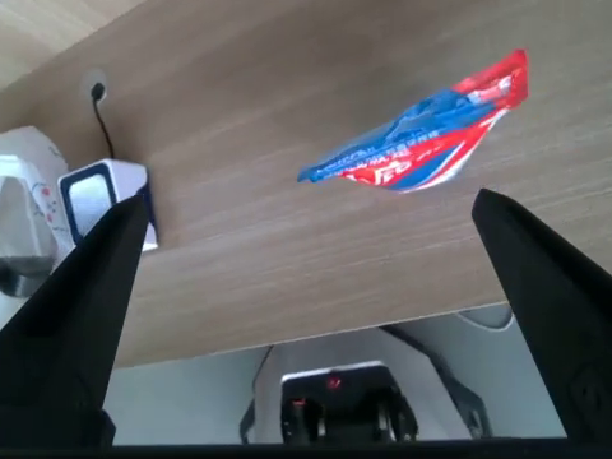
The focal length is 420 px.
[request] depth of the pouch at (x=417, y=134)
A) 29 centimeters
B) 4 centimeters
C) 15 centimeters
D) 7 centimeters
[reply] A)
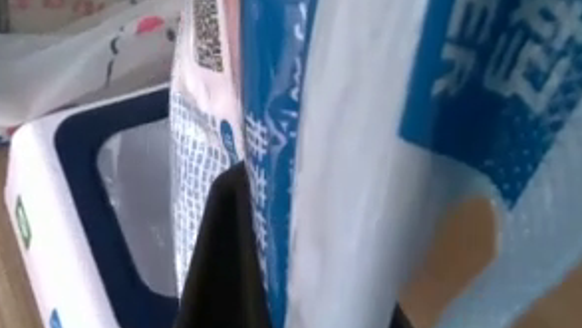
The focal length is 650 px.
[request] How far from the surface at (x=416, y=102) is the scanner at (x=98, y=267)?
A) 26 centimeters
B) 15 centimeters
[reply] B)
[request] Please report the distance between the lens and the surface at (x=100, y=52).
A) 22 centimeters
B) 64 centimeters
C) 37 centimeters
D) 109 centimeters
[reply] A)
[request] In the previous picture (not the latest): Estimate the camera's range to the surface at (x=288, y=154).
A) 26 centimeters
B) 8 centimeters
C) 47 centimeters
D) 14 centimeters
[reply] C)
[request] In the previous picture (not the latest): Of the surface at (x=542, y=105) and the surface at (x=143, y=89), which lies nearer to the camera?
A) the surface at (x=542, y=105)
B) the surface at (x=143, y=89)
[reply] A)
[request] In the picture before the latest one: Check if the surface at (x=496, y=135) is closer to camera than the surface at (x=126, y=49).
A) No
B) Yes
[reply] B)
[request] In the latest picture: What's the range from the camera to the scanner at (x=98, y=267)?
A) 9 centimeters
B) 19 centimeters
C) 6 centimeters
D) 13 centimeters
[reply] B)
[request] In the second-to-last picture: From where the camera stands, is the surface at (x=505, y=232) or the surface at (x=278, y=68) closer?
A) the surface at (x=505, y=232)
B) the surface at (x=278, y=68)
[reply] A)
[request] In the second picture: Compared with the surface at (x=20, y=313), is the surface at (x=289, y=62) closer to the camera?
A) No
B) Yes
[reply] B)
